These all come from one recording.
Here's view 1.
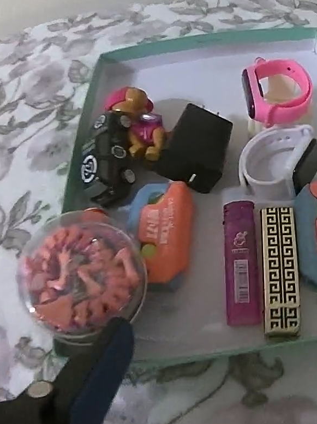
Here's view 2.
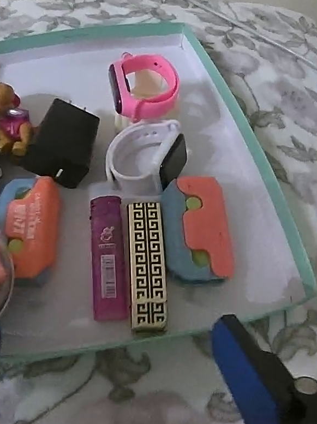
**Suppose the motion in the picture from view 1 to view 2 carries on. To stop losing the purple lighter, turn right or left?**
left

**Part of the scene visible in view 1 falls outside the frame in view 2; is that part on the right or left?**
left

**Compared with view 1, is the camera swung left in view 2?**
no

